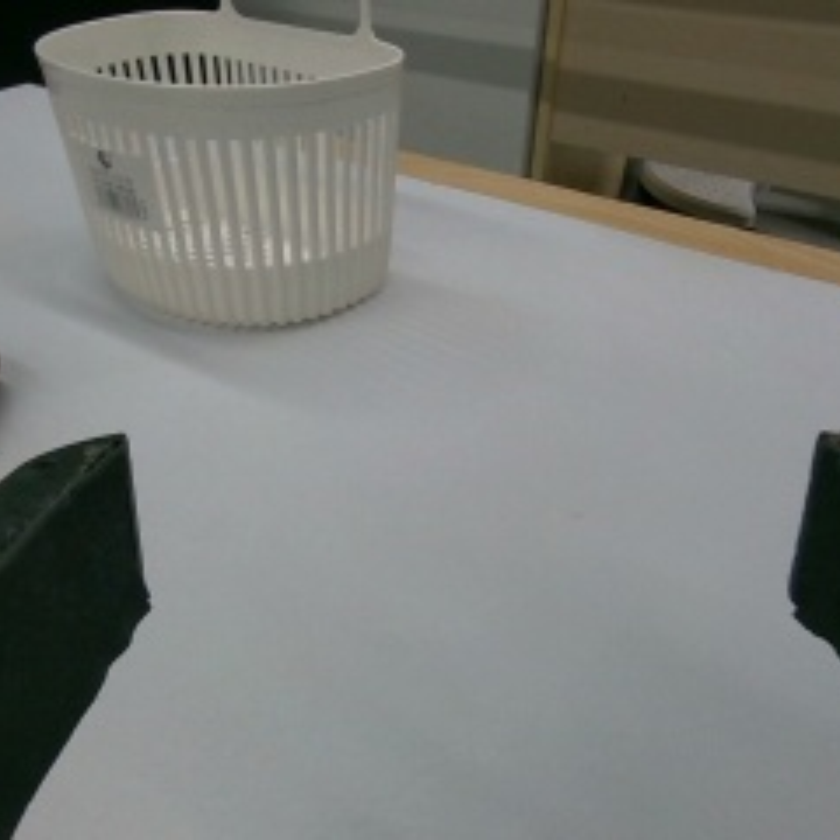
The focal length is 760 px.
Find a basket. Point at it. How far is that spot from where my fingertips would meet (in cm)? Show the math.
Where the fingertips would meet: at (460, 463), depth ~ 11.2 cm
Basket: at (225, 110), depth ~ 26.5 cm
Ahead = object depth - fingertip depth = 26.5 - 11.2 = 15.3 cm
Right of the fingertips ~ -7.0 cm
Down from the fingertips ~ -11.4 cm
Total distance = sqrt(ahead**2 + right**2 + down**2) = sqrt(15.3**2 + (-7.0)**2 + (-11.4)**2) = 20.3 cm
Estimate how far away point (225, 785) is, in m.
0.170
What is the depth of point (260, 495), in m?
0.245
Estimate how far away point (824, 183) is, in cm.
128.2
